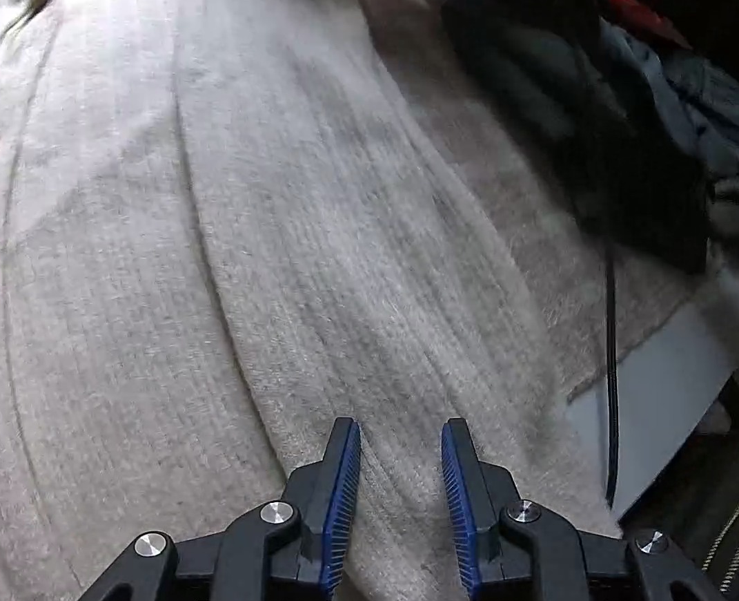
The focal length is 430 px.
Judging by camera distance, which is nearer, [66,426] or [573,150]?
[66,426]

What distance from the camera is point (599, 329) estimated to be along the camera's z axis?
0.605 feet

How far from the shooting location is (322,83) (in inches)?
7.05

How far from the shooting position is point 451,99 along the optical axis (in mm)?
207

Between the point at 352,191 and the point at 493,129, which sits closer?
the point at 352,191

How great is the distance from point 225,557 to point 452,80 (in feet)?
0.78

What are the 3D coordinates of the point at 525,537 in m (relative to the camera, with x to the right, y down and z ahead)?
(0.028, 0.044, 0.066)

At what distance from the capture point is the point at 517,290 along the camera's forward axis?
0.542ft

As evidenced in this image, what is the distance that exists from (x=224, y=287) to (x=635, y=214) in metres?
0.22

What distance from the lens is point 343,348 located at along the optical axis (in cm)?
13.3

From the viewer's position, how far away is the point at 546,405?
5.90 inches

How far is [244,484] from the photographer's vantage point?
4.79 inches

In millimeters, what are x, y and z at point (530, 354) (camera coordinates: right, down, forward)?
(62, 21, 156)

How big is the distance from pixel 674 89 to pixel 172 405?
16.11 inches

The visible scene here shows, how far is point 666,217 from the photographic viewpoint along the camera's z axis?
0.697 feet

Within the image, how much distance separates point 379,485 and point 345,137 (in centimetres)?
13.4

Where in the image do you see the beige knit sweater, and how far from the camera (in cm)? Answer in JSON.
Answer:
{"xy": [148, 210], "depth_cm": 14.4}
